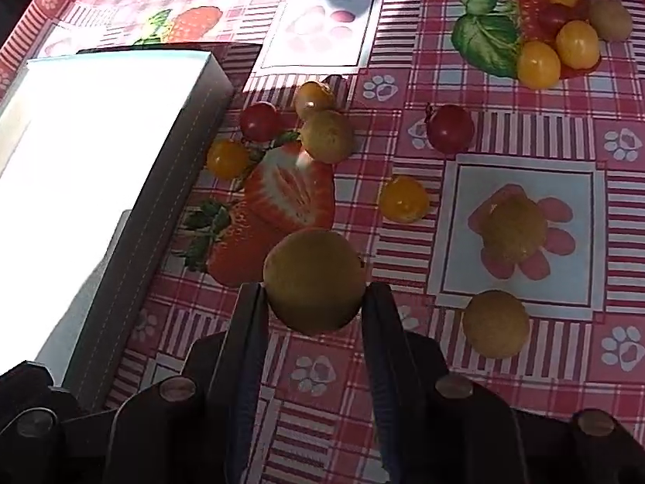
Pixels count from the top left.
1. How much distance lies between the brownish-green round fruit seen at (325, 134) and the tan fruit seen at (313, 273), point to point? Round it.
12 cm
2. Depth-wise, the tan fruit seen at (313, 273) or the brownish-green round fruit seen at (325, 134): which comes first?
the tan fruit
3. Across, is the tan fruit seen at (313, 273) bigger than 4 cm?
no
